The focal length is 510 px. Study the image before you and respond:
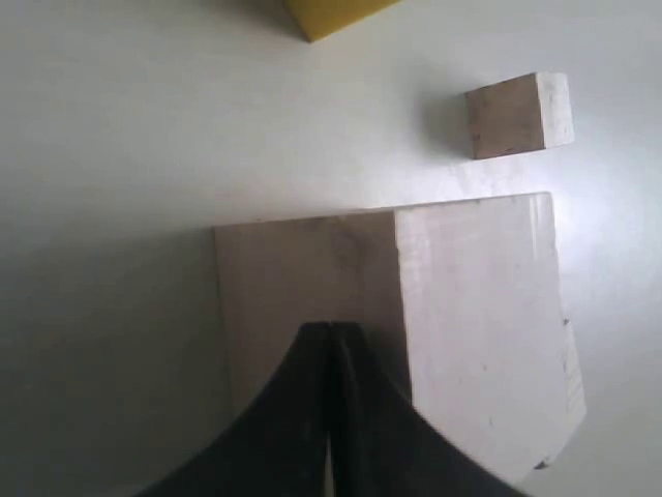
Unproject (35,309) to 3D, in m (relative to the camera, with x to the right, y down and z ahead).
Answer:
(-0.075, 0.021, 0.132)

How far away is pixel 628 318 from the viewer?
16.92 inches

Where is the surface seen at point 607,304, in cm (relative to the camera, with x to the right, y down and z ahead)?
(21.7, 6.2, 40.0)

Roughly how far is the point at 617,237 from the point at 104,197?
40.8 cm

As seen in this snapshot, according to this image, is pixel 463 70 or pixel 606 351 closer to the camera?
pixel 463 70

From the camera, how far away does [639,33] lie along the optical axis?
1.609 ft

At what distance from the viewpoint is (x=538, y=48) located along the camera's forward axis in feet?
1.117

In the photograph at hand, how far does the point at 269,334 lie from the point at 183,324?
0.030 metres

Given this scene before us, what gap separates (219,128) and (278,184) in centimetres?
3.0

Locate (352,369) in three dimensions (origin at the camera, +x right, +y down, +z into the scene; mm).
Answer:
(4, 26, 93)

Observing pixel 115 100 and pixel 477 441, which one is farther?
pixel 115 100

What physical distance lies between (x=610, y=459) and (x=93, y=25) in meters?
0.437

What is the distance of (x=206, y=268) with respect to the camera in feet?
0.544

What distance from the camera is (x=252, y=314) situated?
0.154m

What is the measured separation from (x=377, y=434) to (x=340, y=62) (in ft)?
0.563

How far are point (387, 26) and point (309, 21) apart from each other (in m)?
0.056

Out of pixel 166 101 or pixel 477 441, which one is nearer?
pixel 477 441

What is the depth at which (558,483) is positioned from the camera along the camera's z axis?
0.328 meters

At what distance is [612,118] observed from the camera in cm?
43.0

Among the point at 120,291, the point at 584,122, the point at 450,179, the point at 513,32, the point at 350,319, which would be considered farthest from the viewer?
the point at 584,122

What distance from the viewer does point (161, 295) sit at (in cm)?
15.5

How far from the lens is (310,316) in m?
0.133

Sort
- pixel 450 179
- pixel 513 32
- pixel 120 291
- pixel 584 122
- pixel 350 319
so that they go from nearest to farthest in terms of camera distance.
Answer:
pixel 350 319 → pixel 120 291 → pixel 450 179 → pixel 513 32 → pixel 584 122
